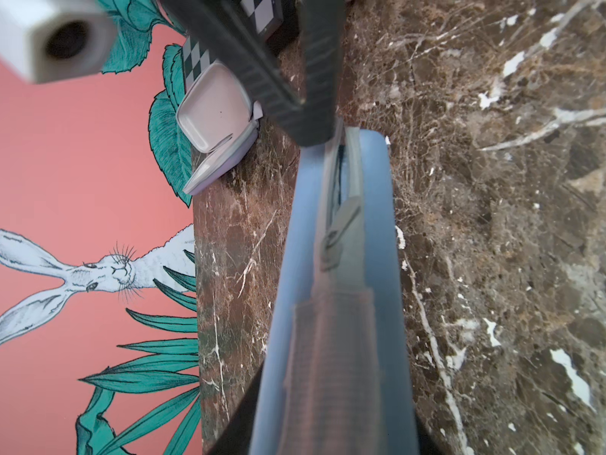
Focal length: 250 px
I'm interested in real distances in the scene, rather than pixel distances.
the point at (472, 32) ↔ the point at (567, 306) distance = 191 millimetres.
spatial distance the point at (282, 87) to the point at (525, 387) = 234 millimetres.
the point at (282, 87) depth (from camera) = 88 millimetres.
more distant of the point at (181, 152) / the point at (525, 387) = The point at (181, 152).
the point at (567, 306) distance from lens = 152 millimetres.
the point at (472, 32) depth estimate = 182 millimetres.
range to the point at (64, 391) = 460 millimetres.
